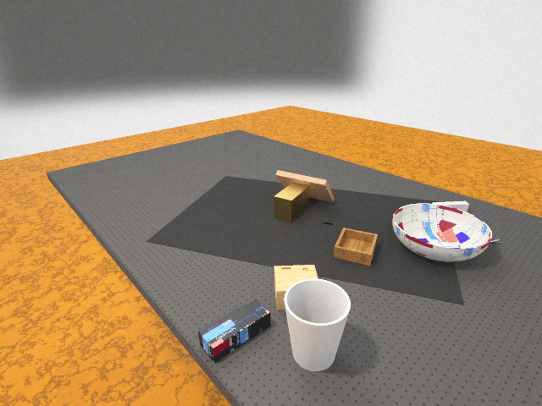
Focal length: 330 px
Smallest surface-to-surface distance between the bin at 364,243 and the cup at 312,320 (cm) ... 18.8
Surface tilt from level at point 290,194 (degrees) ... 1
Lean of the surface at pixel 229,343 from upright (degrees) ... 1
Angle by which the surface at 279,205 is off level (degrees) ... 90
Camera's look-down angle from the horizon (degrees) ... 27
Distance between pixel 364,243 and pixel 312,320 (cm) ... 26.1
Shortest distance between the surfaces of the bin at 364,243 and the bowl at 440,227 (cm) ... 3.2
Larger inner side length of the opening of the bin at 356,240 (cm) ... 6.5
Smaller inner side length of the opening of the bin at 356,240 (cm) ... 5.8
